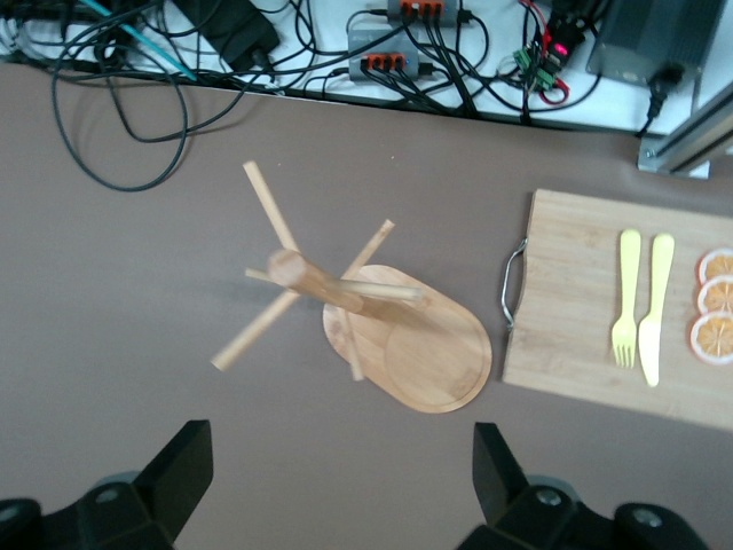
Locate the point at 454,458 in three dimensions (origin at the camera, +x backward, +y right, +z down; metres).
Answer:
(-0.530, 0.100, 0.214)

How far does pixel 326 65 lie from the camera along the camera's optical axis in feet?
2.031

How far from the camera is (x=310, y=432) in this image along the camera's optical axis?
555mm

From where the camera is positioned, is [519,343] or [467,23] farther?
[467,23]

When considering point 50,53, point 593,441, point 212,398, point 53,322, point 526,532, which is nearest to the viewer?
point 526,532

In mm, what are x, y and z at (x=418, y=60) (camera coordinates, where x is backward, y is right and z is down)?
(-583, 64, -290)

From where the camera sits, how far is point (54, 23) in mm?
682

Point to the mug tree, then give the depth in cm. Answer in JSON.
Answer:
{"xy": [368, 332], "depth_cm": 55.4}

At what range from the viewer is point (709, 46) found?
51.1 cm

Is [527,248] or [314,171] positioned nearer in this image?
[527,248]

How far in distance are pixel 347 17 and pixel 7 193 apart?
563mm

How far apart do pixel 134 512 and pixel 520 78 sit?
63.2 centimetres

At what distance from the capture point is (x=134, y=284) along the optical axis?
611 mm

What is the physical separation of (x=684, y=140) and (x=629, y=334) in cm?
22.3

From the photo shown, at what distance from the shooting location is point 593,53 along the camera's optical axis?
54.8cm

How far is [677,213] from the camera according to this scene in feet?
1.711

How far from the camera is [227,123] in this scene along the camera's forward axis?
2.059 feet

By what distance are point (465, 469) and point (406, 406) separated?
0.331 feet
